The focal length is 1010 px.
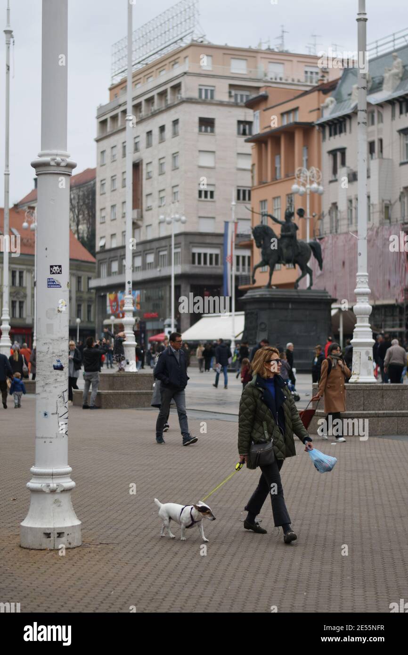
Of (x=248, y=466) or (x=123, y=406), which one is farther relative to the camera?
(x=123, y=406)

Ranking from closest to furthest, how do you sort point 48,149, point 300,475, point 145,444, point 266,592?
1. point 266,592
2. point 48,149
3. point 300,475
4. point 145,444

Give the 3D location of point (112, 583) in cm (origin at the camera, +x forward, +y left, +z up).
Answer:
(692, 63, -175)

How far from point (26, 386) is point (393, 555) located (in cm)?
2678

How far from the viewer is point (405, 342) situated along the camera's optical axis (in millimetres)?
56375

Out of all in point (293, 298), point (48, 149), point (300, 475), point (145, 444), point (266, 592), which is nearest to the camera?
point (266, 592)

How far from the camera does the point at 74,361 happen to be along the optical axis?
95.2 ft

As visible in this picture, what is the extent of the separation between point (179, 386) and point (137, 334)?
58693 millimetres

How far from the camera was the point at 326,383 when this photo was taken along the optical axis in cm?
1683

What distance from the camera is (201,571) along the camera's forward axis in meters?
7.40

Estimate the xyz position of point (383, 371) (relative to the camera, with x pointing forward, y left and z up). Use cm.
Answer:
(3425, -610, -148)

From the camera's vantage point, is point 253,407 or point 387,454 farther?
point 387,454

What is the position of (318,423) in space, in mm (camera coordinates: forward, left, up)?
(17906, -2028, -1702)

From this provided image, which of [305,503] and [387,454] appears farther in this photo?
[387,454]

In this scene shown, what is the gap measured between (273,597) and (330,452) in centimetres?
887

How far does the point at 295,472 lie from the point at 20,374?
14.4 meters

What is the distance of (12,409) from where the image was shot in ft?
82.9

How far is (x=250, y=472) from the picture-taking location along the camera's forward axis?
13078 mm

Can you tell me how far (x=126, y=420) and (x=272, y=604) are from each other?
49.9 feet

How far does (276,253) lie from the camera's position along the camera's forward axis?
139 feet

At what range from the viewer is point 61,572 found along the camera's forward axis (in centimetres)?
717

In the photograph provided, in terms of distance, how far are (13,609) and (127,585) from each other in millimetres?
956

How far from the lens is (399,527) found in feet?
30.3
